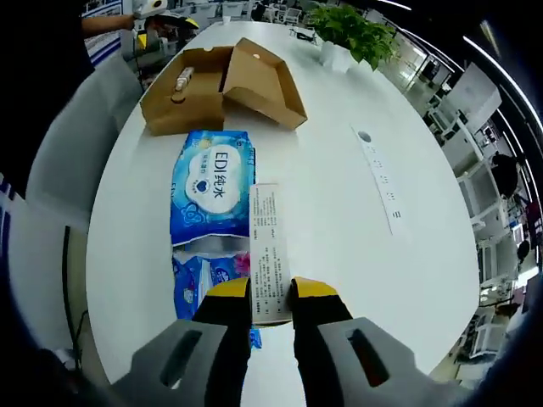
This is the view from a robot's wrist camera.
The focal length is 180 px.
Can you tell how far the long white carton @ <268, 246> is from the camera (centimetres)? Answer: Looks like 12.6 centimetres.
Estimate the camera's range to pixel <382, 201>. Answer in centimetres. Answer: That's 31.5 centimetres.
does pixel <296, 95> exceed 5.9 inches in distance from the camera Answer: yes
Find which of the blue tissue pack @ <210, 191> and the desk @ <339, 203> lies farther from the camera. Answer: The desk.
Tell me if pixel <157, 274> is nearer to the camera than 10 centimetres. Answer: no
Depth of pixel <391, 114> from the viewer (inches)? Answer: Looks like 20.1 inches.
